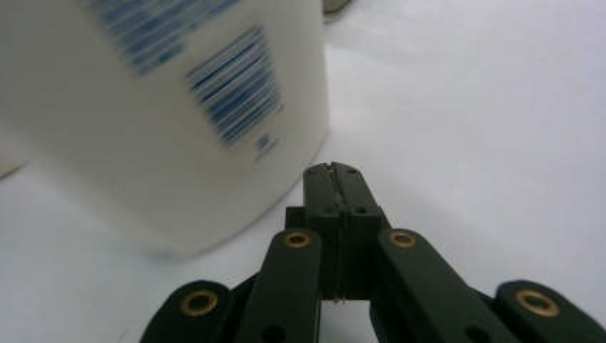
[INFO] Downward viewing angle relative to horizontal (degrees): 60 degrees
